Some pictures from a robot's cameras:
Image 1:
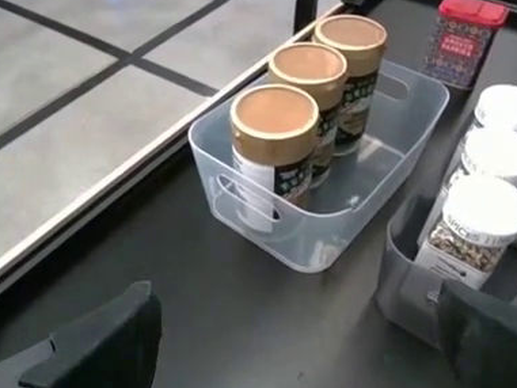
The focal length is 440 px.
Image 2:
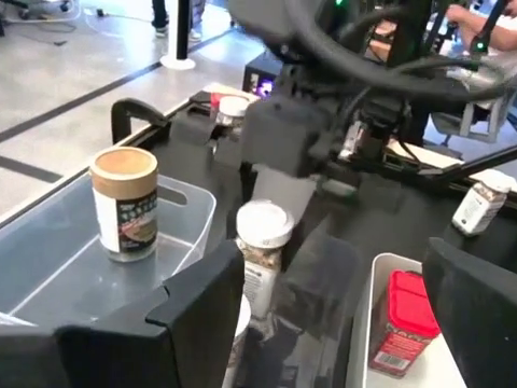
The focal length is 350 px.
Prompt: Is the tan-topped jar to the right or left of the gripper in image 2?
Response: left

